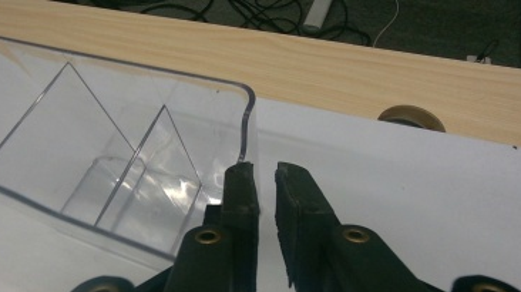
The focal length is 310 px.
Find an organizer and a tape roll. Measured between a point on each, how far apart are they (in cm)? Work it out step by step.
Organizer: at (79, 134), depth ≈ 23.5 cm
Tape roll: at (412, 118), depth ≈ 23.9 cm
Gap across the image ≈ 25.6 cm
Depth gap = 23.9 − 23.5 = 0.4 cm
Total distance = √(gap across the image² + depth gap²) = √(25.6² + 0.4²) = 25.6 cm
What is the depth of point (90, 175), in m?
0.22
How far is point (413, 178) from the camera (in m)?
0.19
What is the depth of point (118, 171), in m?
0.22
